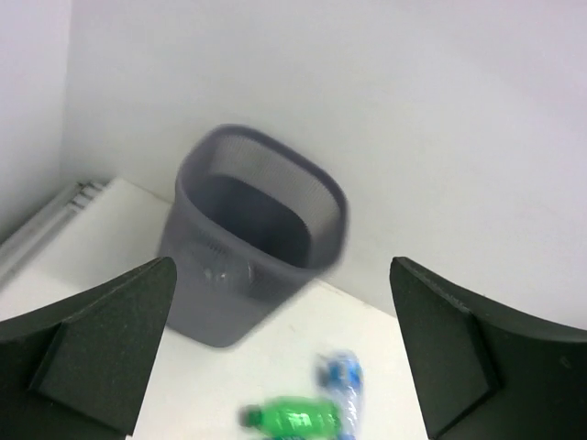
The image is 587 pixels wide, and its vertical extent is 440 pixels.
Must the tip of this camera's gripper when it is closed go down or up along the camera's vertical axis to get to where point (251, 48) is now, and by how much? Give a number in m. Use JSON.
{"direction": "up", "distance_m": 0.290}

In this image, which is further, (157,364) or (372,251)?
(372,251)

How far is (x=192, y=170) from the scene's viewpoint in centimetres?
51.3

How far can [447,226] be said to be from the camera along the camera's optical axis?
0.72 metres

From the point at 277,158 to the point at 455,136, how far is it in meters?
0.30

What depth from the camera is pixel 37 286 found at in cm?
55.0

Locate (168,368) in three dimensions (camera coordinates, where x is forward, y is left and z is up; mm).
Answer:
(567, 203, -229)

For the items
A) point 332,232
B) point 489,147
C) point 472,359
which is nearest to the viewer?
point 472,359

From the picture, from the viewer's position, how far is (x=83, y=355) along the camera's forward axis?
87mm

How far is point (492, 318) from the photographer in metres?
0.08

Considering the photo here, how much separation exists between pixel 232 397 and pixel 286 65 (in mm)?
543

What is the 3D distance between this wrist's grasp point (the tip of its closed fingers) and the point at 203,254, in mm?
310

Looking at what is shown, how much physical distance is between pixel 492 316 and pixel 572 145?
65.4cm

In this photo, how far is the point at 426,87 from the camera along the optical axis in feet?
1.81

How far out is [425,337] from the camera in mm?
111

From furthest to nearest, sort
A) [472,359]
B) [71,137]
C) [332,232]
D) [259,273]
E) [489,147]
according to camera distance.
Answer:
[71,137] > [489,147] > [332,232] > [259,273] > [472,359]

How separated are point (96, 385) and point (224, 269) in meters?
0.36

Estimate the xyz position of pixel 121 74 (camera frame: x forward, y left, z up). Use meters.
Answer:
(0.608, 0.299, 0.258)

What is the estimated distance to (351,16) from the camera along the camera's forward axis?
504 mm

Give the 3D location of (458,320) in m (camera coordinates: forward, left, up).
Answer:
(0.088, -0.040, -0.024)

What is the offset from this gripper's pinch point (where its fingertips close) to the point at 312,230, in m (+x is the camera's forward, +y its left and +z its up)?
(0.475, -0.034, 0.007)

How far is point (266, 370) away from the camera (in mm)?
646

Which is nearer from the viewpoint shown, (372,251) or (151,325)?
(151,325)

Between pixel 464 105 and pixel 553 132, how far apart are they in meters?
0.15

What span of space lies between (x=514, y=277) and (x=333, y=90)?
1.869ft

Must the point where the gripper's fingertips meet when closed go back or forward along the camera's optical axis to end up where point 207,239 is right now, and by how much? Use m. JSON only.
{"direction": "forward", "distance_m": 0.268}

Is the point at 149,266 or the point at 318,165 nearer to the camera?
the point at 149,266
